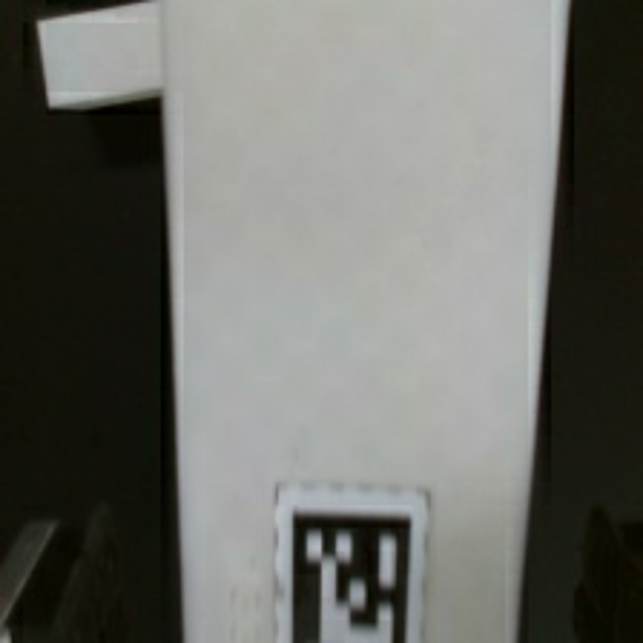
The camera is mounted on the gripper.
Measured from the camera, the long white cabinet panel near [360, 288] is 0.075m away.
In this image, the depth of the white block near [101, 53] is roughly 0.193m.
Relative to the camera, the point at [432, 139] sits at a depth of 0.071m.
Between the point at [434, 299] and the point at [569, 299], the nearer to the camera turns out to be the point at [434, 299].
The camera depth at the point at [70, 314] is 0.239m.
Of the point at [222, 578] and the point at [124, 391], the one with the larger depth is the point at [124, 391].
The point at [515, 337] is at a depth of 0.076m.
